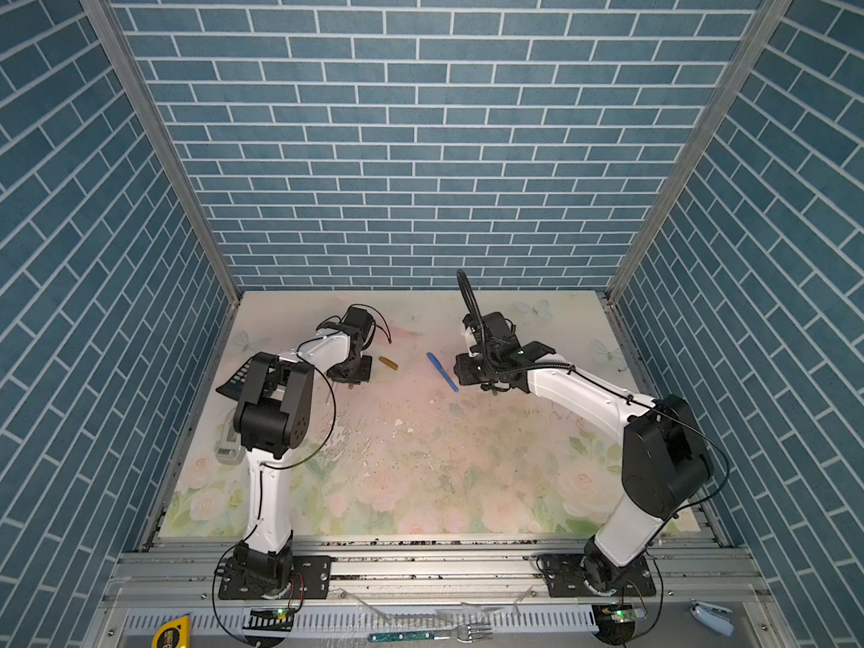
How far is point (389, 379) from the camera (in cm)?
105.0
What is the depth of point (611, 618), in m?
0.731
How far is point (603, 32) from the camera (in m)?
0.755
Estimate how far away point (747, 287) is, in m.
0.782
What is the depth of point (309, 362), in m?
0.615
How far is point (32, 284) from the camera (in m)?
0.592
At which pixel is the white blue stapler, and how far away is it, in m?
(719, 620), 0.700 m
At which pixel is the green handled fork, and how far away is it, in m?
(465, 634), 0.690 m
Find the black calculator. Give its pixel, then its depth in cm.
(232, 389), 98.6 cm
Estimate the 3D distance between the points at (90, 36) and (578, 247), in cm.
117.9
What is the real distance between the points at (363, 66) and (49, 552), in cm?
100.4
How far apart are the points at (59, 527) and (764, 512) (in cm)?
123.6
